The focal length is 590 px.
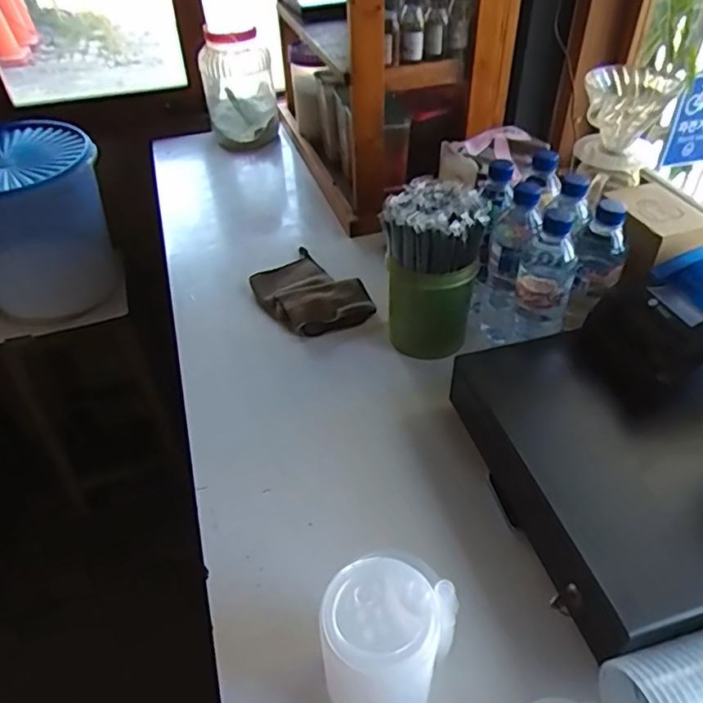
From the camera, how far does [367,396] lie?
2.527 feet

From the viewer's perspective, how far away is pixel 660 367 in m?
0.587

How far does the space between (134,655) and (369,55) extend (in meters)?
1.520

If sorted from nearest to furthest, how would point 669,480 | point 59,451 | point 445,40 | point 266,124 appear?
point 669,480
point 445,40
point 266,124
point 59,451

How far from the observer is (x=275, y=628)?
540 millimetres

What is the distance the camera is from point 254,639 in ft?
1.752

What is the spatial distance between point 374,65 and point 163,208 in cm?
52.9

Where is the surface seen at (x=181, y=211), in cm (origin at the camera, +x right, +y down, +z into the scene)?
(-33.2, -27.5, 114.8)

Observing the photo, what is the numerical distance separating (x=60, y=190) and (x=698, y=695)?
1.199 metres

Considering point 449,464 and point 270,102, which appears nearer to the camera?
point 449,464

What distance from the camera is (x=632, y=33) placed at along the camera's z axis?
3.035ft

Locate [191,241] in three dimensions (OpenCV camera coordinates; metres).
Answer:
(-0.280, -0.193, 1.028)

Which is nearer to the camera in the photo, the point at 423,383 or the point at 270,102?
the point at 423,383

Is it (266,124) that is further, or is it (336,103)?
(266,124)

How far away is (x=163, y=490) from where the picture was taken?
1.596m

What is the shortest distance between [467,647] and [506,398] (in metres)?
0.269

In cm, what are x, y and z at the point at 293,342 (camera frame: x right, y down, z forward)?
(-8.2, -1.3, 83.7)

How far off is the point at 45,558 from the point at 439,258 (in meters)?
1.348

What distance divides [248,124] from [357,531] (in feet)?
3.228

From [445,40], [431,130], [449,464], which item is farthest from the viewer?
[431,130]

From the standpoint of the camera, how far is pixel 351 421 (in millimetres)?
744

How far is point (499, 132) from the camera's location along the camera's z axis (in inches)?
34.36

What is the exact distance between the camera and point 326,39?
1019 millimetres
